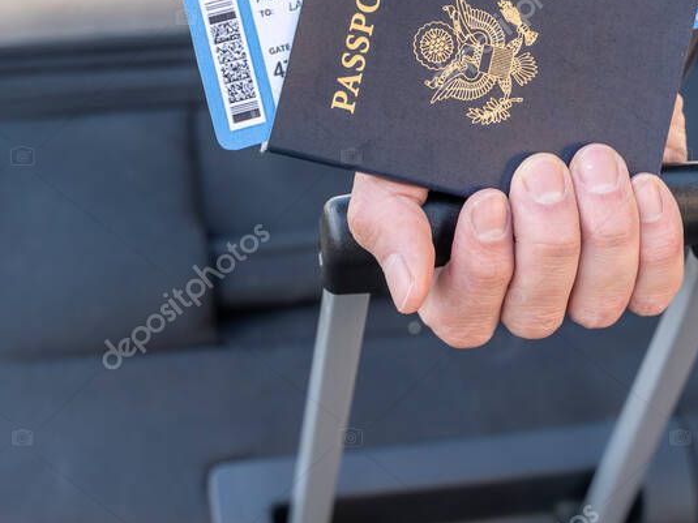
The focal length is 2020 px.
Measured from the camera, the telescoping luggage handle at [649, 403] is 741 mm away.
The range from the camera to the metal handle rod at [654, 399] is 740 mm.
